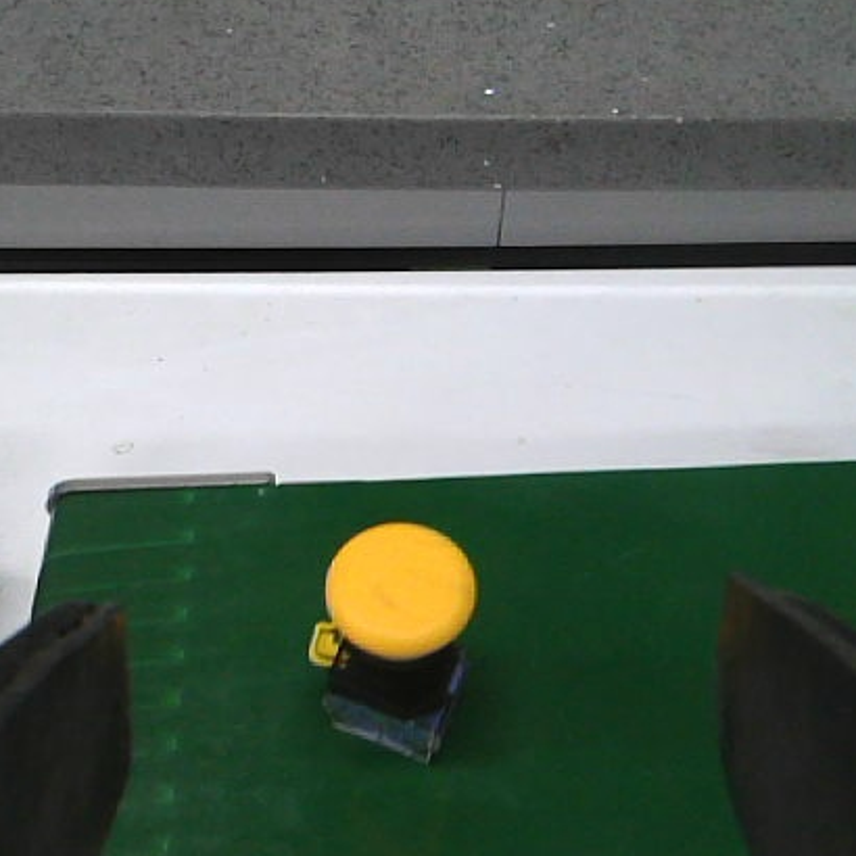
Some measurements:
### Hey, how wide's the yellow button at (401, 585)? I need it in centimeters. Tell me briefly.
The yellow button at (401, 585): about 3.8 centimetres.

### How far does the yellow button at (401, 585) lie from the point of view of this shot? I need it in centimeters. Tell me briefly.
About 25.9 centimetres.

